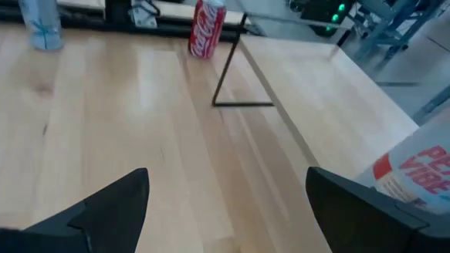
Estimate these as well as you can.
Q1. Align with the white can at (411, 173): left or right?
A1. It's right for the white can at (411, 173).

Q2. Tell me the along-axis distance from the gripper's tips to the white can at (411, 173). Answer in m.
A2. Roughly 0.058 metres ahead of the tips.

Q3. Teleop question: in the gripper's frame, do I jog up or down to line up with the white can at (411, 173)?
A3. It's down in the gripper's frame.

